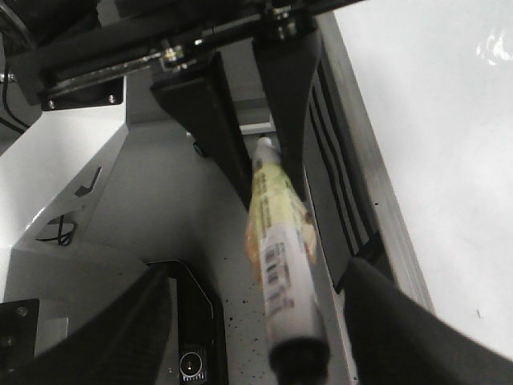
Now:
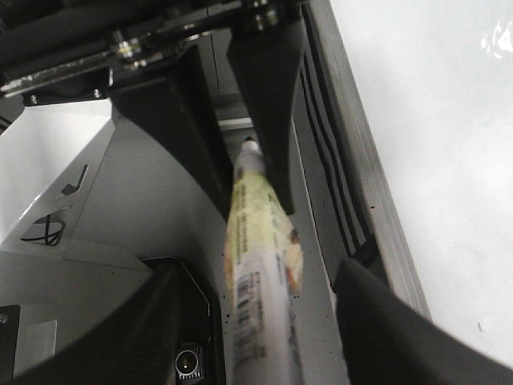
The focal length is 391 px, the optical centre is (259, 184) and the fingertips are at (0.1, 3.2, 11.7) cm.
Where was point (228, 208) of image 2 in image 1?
[250, 195]
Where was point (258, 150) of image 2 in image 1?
[273, 144]
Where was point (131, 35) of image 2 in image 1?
[176, 43]
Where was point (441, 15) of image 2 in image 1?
[438, 25]
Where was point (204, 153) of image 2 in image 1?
[234, 145]
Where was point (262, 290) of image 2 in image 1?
[287, 256]
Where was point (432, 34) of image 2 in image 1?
[430, 42]
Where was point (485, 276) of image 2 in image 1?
[483, 266]
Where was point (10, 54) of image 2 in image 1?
[68, 58]
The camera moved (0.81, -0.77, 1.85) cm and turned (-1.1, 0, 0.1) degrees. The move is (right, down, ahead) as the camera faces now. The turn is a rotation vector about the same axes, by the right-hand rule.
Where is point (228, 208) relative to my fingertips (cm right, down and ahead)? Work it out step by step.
Same point in image 1: (250, 195)
Lens distortion: small
Corrected for the turn = (250, 195) rotated by (1.1, 0, -0.1) degrees = (250, 188)
Disparity in x = 250 - 228 = 22 px
Pixels from centre = 250 - 259 = -9 px
Depth = (focal length · move right - pixels from centre · move ahead) / disparity = (391 · 0.81 - (-9) · 1.85) / 22 = (316.71 - (-16.65)) / 22 = 333.36 / 22 = 15.2 cm
Right of the camera = (x - centre x) · depth / focal length = (228 - 259) · 15.2 / 391 = -1.2 cm
Down from the camera = (y - centre y) · depth / focal length = (208 - 184) · 15.2 / 391 = 0.9 cm
From the fingertips = (right, down, depth) - fingertips = (-1.2, 0.9, 15.2) - (0.1, 3.2, 11.7) = (-1.3, -2.3, 3.5) cm
Would closing now pinch that exact spot? no
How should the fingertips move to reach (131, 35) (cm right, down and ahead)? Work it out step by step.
Same point in image 1: (176, 43)
Lens distortion: small
Corrected for the turn = (176, 43) rotated by (1.1, 0, -0.1) degrees = (175, 35)
Disparity in x = 175 - 131 = 44 px
Pixels from centre = 175 - 259 = -84 px
Depth = (focal length · move right - pixels from centre · move ahead) / disparity = (391 · 0.81 - (-84) · 1.85) / 44 = (316.71 - (-155.4)) / 44 = 472.11 / 44 = 10.7 cm
Right of the camera = (x - centre x) · depth / focal length = (131 - 259) · 10.7 / 391 = -3.5 cm
Down from the camera = (y - centre y) · depth / focal length = (35 - 184) · 10.7 / 391 = -4.1 cm
From the fingertips = (right, down, depth) - fingertips = (-3.5, -4.1, 10.7) - (0.1, 3.2, 11.7) = (-3.6, -7.3, -1.0) cm
Would closing now pinch that exact spot? no
